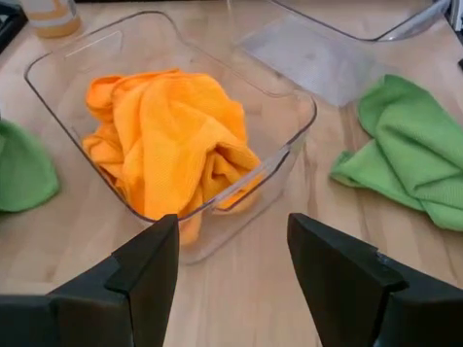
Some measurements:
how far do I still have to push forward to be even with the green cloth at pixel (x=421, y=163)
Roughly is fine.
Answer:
186 mm.
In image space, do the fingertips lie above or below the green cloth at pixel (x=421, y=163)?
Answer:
Below.
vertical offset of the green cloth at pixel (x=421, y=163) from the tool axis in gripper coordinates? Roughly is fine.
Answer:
Down 33 mm.
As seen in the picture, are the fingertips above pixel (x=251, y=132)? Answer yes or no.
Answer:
No.
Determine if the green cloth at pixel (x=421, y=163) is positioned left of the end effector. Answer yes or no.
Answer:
No.
